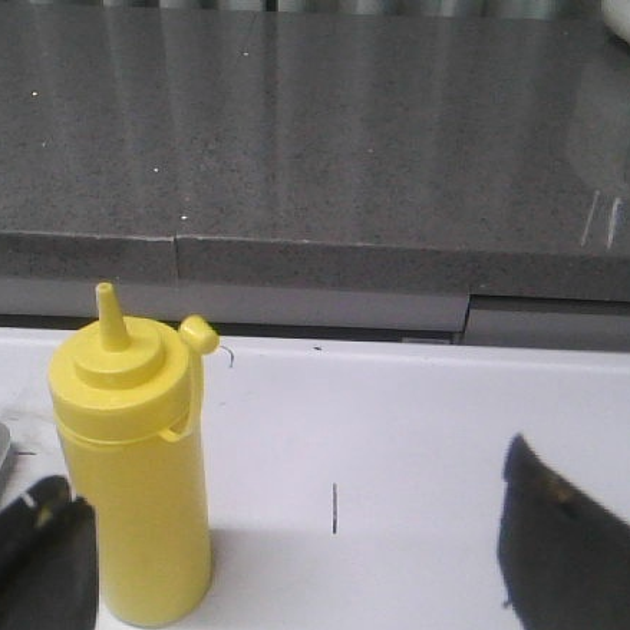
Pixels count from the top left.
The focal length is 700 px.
sideways move to the bottle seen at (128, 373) (m; count right as positive) = -0.064
TCP to the bottle along tool axis (m) = 0.159
